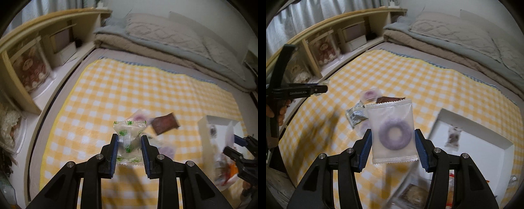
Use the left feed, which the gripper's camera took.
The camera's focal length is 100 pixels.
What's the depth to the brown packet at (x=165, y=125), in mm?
312 millimeters
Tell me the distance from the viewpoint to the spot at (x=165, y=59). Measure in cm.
65.3 centimeters
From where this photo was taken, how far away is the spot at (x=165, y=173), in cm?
5.9 centimeters
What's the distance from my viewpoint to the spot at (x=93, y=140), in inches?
10.3 inches
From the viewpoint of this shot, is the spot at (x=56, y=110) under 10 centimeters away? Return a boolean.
false
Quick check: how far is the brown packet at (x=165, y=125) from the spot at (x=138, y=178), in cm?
17.9 centimeters
